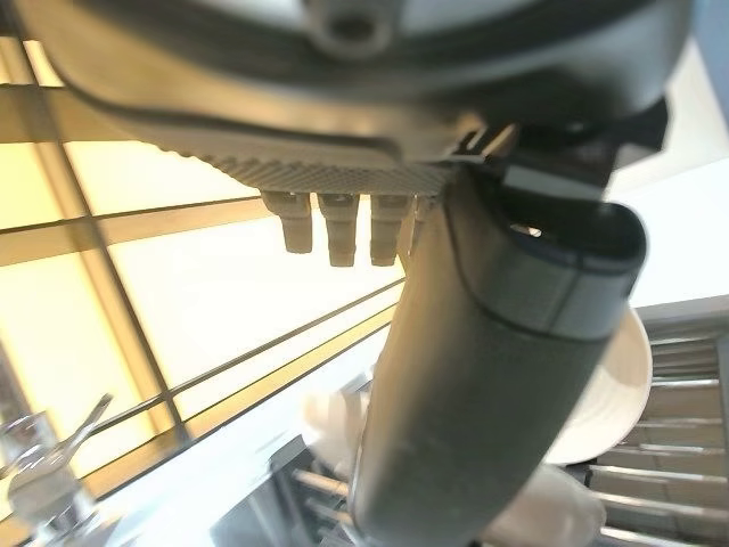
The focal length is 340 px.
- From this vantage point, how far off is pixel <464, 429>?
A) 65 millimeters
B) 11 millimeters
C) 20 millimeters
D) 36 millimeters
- A) 65 millimeters
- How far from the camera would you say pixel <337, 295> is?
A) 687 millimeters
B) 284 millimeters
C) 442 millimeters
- A) 687 millimeters
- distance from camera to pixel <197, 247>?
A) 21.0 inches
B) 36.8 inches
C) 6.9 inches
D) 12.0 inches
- A) 21.0 inches
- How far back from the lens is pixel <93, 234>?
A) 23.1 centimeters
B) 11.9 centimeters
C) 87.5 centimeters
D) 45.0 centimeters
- D) 45.0 centimeters
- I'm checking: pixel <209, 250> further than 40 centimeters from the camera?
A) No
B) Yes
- B) Yes
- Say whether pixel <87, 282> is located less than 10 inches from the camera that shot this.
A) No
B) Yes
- A) No
